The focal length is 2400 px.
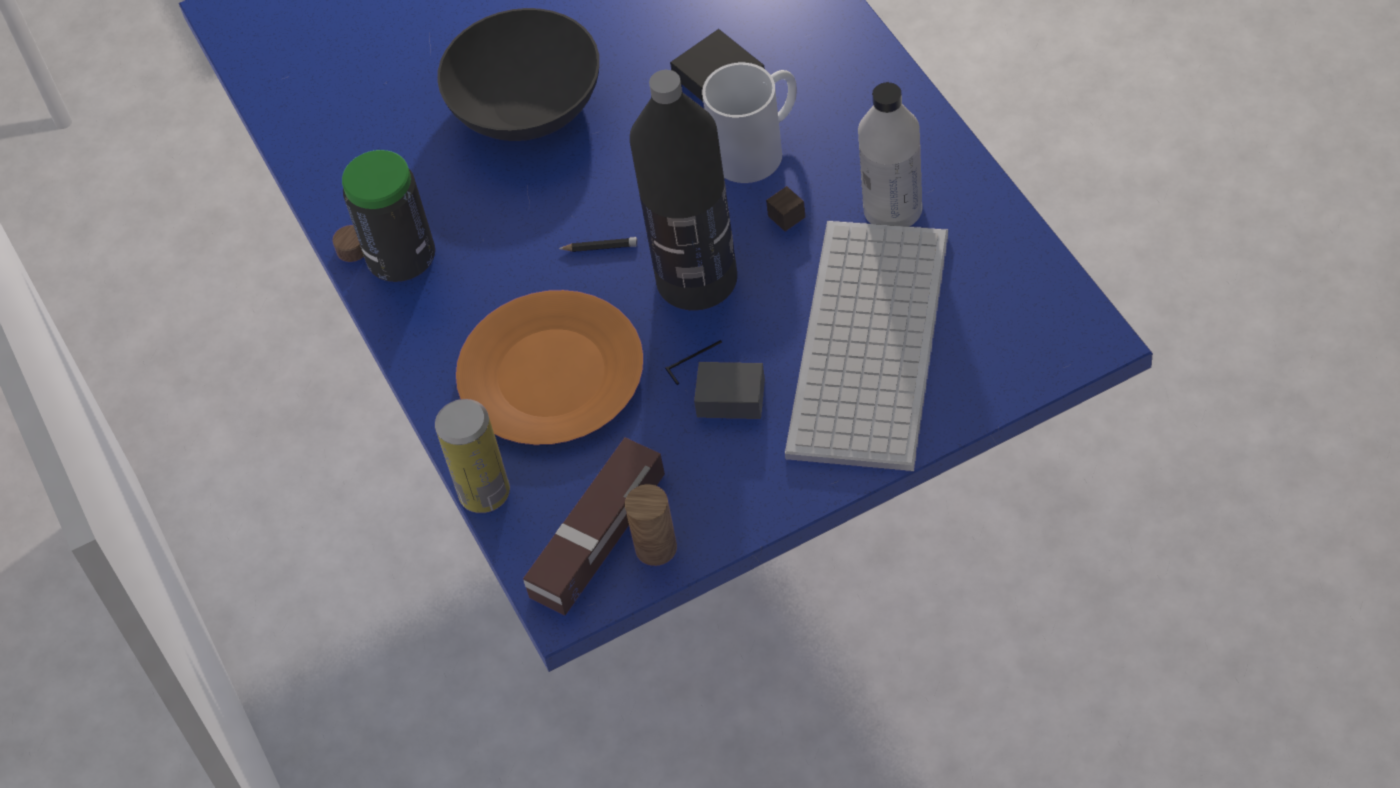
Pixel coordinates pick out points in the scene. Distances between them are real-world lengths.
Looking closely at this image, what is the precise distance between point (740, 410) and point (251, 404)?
131.5 cm

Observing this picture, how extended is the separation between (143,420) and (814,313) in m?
1.418

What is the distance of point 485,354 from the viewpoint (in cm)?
251.9

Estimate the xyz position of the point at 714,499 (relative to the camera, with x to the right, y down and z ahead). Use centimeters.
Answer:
(1.5, 10.6, 240.1)

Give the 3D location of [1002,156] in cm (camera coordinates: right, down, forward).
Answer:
(46.5, -36.5, 367.9)

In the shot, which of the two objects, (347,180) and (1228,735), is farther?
(1228,735)

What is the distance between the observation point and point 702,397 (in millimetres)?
2436

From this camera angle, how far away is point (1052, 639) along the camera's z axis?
3196 mm

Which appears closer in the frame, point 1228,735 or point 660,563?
point 660,563

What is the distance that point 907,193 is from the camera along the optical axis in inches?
99.54

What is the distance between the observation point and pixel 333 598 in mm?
3344

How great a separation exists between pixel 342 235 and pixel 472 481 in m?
0.398

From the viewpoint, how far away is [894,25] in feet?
12.653

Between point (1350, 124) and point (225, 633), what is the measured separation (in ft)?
6.028

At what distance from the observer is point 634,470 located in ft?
7.817

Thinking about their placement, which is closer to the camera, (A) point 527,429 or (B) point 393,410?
(A) point 527,429

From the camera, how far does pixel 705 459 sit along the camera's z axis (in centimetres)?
242.9
